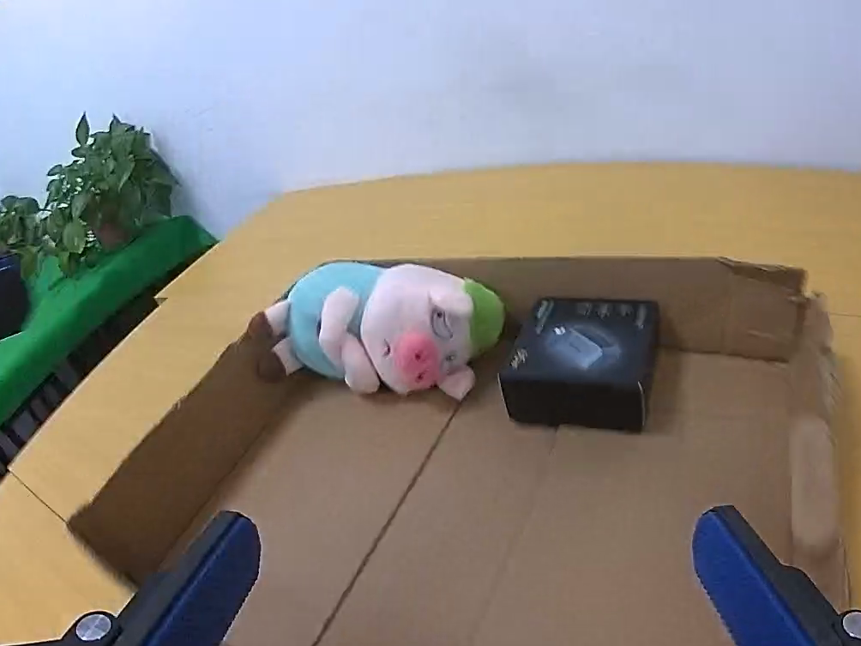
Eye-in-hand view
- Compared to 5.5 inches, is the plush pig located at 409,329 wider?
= no
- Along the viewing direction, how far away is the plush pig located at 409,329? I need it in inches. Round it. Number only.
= 15
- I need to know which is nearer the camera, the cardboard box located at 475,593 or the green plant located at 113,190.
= cardboard box
